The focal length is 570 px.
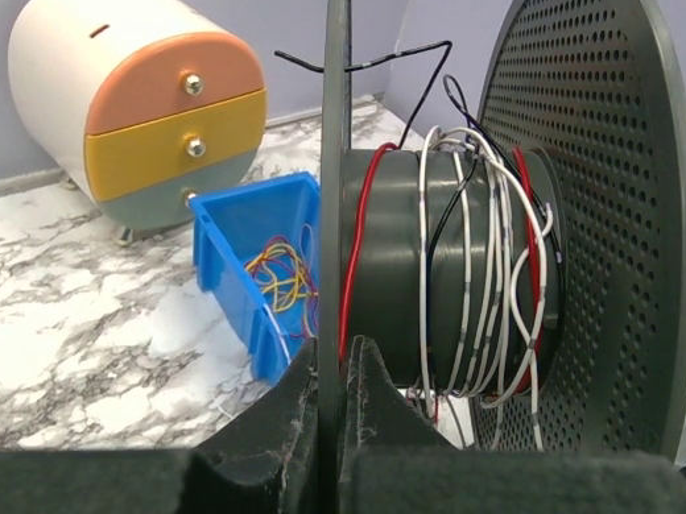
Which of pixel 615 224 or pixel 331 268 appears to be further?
pixel 615 224

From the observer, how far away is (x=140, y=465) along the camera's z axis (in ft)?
0.11

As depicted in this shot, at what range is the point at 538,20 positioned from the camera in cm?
17.2

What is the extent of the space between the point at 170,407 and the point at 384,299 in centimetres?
47.6

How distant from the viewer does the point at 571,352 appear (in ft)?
0.46

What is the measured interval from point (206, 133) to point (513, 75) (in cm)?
51.1

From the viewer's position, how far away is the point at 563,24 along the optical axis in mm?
154

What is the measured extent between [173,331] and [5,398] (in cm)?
16.6

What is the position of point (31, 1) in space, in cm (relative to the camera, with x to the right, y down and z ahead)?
(-32.7, -26.8, 62.1)

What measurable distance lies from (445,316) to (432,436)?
0.230 feet

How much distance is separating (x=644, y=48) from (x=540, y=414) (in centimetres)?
9.6

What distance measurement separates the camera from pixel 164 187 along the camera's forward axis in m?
0.66

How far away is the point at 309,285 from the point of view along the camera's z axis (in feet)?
2.30

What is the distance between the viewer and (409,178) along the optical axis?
160 millimetres

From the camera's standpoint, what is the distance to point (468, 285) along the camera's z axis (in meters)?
0.15

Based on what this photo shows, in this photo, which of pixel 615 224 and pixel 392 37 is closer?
pixel 615 224

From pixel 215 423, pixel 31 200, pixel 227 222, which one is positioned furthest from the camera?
pixel 31 200

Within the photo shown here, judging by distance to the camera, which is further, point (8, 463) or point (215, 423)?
point (215, 423)

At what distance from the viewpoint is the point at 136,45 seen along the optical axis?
1.821ft

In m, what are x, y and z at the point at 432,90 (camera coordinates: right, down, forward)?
(0.161, -0.298, 1.028)

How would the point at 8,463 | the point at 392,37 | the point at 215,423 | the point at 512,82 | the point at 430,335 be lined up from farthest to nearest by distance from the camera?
the point at 392,37
the point at 215,423
the point at 512,82
the point at 430,335
the point at 8,463

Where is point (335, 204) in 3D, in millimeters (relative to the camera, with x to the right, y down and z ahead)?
(-1, -9, 101)

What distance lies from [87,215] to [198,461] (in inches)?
29.91
